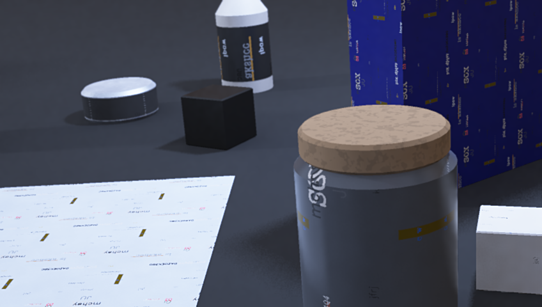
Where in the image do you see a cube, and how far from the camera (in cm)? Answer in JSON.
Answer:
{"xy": [218, 116], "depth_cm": 75.1}

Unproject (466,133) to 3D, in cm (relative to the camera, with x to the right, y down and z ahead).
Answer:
(14.9, -1.5, 60.9)

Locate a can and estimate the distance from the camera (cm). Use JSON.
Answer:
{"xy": [119, 100], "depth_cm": 87.5}

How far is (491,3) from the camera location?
0.594 m

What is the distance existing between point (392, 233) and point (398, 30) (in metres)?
0.218

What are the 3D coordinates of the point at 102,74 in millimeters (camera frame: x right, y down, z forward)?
(-245, -115, 1157)

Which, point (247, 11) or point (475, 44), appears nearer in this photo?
point (475, 44)

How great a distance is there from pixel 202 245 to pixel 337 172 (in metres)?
0.201

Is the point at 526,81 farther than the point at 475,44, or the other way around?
the point at 526,81

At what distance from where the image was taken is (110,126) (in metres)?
0.877

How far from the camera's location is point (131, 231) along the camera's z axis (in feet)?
1.925

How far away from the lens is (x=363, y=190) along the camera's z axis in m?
0.369

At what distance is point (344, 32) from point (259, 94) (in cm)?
42.8

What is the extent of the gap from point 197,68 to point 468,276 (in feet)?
2.405

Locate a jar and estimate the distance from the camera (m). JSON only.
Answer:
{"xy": [377, 208], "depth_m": 0.371}

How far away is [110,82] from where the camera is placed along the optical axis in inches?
36.51

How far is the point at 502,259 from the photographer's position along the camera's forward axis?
452 mm

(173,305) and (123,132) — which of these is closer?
(173,305)

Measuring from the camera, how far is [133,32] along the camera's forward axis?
60.16 inches

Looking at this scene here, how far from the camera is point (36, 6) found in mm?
2088
